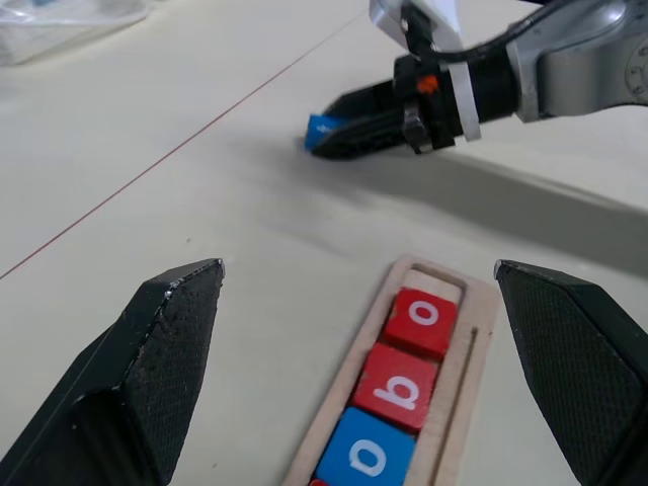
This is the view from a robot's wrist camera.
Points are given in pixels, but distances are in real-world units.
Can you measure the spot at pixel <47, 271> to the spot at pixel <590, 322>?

0.231 m

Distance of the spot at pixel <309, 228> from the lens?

0.241 m

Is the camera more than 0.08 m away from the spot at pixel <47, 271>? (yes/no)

Yes

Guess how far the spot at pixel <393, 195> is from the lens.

0.265 m

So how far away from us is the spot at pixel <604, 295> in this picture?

0.073 m

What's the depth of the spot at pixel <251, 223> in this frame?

0.237 m

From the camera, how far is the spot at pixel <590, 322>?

0.067 m

